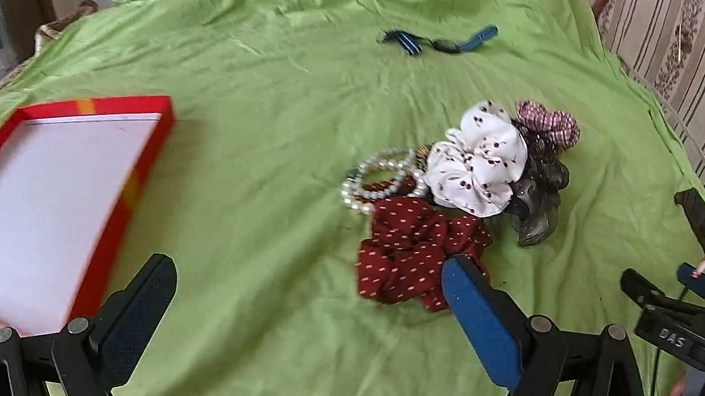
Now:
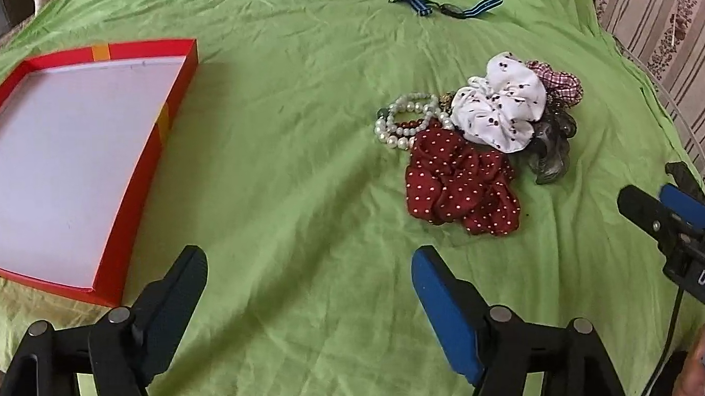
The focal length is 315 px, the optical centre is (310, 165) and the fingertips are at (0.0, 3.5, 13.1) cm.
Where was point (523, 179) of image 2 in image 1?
[505, 240]
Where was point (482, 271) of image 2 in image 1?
[439, 351]
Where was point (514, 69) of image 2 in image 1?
[491, 124]
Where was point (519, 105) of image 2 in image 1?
[493, 167]
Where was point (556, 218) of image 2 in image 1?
[535, 287]
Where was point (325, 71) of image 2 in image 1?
[296, 129]
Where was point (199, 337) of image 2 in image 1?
out of view
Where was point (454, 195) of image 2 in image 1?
[406, 276]
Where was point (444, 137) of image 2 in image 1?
[406, 207]
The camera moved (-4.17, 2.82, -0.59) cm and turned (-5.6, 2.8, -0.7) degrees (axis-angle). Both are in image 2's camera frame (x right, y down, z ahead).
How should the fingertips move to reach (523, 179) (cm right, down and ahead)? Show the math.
In image 1: (505, 240)
Lens distortion: too large to triangulate
Estimated depth ~ 22.5 cm
Right of the camera ~ 18.3 cm
Down from the camera ~ 1.2 cm
From the fingertips = (right, down, depth) - fingertips = (18.3, 1.2, 22.5) - (0.0, 3.5, 13.1) = (18.3, -2.3, 9.4) cm
Between the fingers? no
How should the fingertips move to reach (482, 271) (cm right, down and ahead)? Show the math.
In image 1: (439, 351)
Lens distortion: too large to triangulate
Estimated depth ~ 17.0 cm
Right of the camera ~ 10.9 cm
Down from the camera ~ 6.7 cm
From the fingertips = (right, down, depth) - fingertips = (10.9, 6.7, 17.0) - (0.0, 3.5, 13.1) = (10.9, 3.2, 3.9) cm
Between the fingers? no
